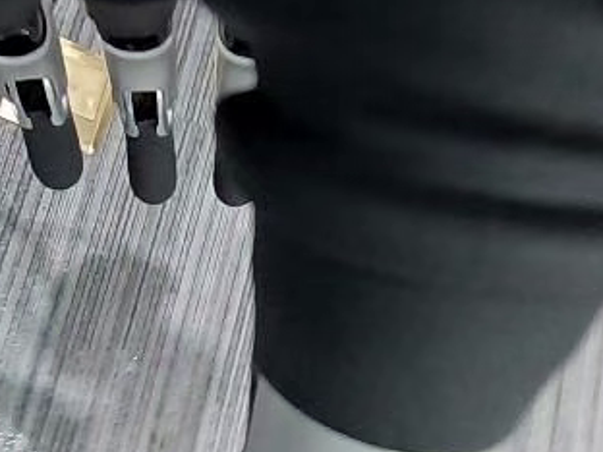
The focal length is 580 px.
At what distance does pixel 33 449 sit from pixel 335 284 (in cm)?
55.9

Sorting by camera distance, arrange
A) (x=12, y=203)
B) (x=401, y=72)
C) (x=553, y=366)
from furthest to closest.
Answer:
1. (x=12, y=203)
2. (x=553, y=366)
3. (x=401, y=72)

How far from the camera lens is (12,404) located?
1.716 ft

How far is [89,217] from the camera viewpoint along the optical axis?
603 mm

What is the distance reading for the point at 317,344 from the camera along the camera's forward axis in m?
0.081

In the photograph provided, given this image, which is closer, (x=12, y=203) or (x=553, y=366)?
(x=553, y=366)

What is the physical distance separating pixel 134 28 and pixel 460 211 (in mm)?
94

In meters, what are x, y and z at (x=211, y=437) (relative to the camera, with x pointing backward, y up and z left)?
(-0.591, -0.225, 0.095)

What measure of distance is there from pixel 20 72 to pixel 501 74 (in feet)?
0.401

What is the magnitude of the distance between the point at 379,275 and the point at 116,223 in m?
0.579

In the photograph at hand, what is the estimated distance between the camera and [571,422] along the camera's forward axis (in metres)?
0.776

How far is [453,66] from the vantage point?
0.183 feet

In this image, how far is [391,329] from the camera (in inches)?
2.96

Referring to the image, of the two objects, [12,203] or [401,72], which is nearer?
[401,72]

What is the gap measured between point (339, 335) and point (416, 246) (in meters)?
0.019

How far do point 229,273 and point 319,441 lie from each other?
564 mm

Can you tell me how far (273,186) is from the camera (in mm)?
69

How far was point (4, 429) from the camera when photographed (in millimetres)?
514

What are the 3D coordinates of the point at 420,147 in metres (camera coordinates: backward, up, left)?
(-0.061, 0.007, -0.011)

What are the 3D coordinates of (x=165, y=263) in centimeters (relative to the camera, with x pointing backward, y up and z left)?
(-62.0, -4.0, 14.7)

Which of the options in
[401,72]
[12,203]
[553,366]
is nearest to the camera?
[401,72]

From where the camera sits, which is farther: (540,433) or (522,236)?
(540,433)

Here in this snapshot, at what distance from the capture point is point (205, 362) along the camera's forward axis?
2.001ft
